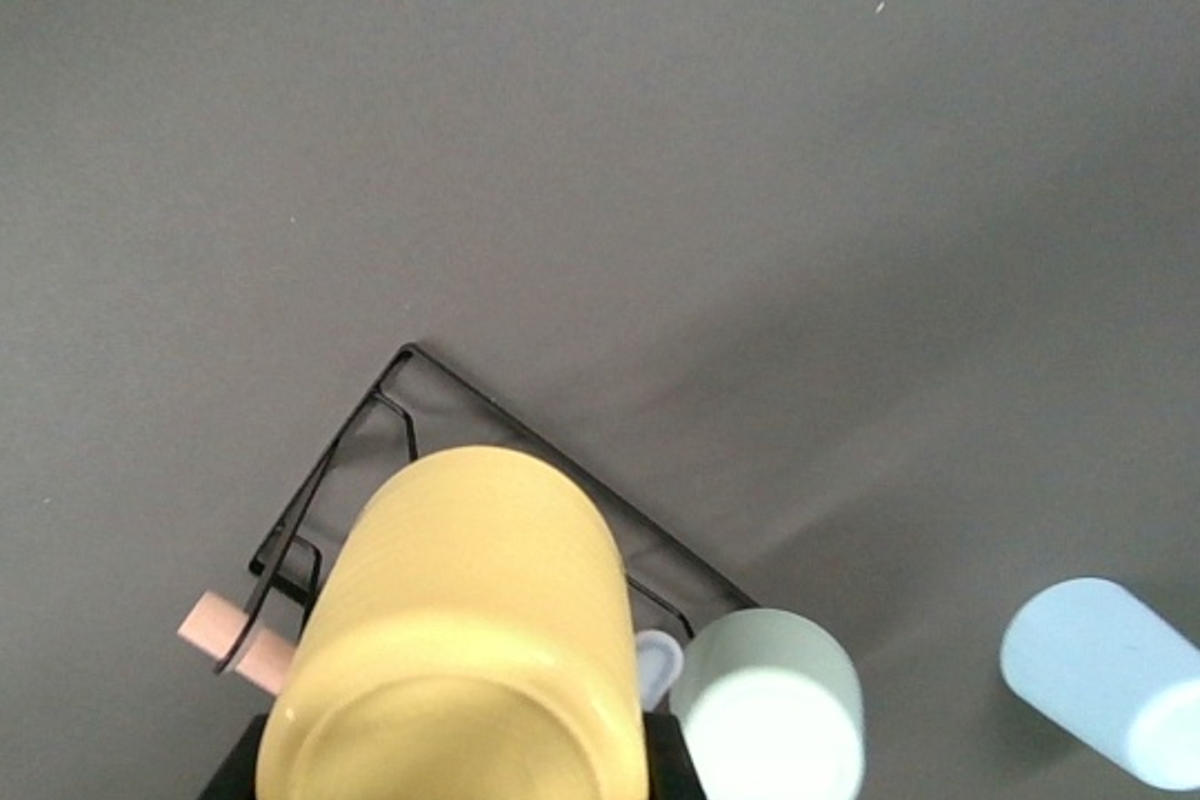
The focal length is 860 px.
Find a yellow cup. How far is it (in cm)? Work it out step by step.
Position in the image: (450, 770)
Edge pixels: (298, 649), (644, 789)
Size in pixels = sqrt((644 - 298)^2 + (789 - 649)^2) = 373 px
Actual size ≈ 5.6 cm
Distance = focal length * actual size / size in pixels = 860 * 5.6 / 373 = 12.9 cm
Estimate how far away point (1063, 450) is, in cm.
41.4
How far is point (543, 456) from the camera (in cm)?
40.0
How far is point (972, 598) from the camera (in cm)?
43.5
